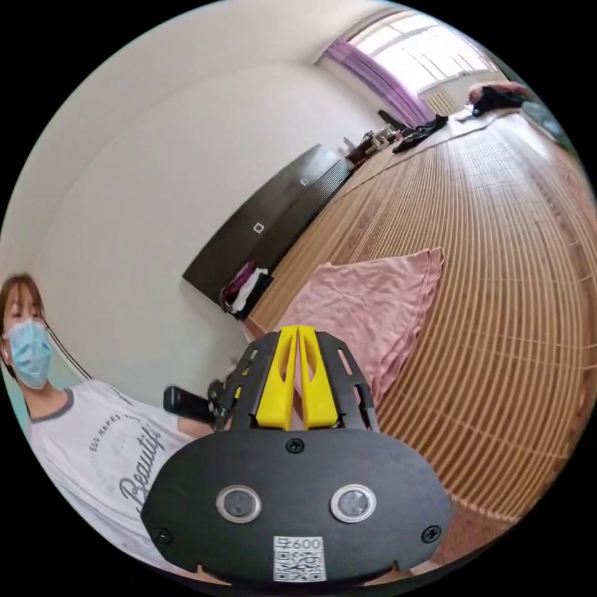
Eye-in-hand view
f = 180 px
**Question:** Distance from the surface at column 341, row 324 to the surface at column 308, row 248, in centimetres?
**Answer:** Around 86.4 centimetres, point to point.

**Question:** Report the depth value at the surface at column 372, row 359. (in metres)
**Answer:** Maybe 0.296 metres.

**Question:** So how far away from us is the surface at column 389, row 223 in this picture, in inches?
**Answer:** Estimated at 21.4 inches.

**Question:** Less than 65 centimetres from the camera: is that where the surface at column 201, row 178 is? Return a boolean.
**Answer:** false

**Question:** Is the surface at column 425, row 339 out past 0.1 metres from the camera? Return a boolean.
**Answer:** true

